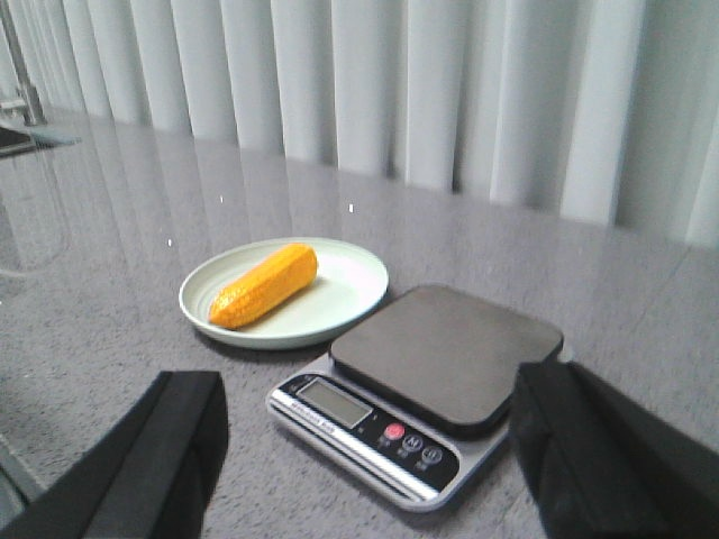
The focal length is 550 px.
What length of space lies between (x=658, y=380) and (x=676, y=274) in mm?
205

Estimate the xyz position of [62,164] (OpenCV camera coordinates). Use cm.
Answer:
(-54.7, -17.2, 104.0)

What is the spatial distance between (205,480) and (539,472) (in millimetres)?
55

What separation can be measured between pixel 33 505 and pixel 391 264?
56.0cm

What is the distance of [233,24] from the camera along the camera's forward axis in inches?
37.87

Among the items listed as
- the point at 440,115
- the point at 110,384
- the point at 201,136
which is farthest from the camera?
the point at 201,136

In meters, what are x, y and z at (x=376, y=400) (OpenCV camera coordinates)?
(0.014, 0.099, 0.379)

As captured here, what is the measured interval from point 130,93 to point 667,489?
4.453 ft

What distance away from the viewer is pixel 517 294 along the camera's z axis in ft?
1.83

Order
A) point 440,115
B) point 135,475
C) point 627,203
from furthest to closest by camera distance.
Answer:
point 440,115, point 627,203, point 135,475

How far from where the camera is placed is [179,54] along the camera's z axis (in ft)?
3.59

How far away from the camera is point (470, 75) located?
2.600 ft

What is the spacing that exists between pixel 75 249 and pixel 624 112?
0.69 metres

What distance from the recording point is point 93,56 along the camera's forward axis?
1283mm

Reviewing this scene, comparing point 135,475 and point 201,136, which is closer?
point 135,475

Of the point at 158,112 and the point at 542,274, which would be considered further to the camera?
the point at 158,112

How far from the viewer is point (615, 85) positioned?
2.187ft

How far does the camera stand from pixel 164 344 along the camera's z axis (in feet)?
1.61

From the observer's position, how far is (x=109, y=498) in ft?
0.24

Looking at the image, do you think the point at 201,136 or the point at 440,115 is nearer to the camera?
the point at 440,115

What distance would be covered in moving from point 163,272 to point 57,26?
39.64 inches

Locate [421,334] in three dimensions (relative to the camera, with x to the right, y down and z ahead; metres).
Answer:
(0.051, 0.060, 0.429)

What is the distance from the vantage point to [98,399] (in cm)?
42.7
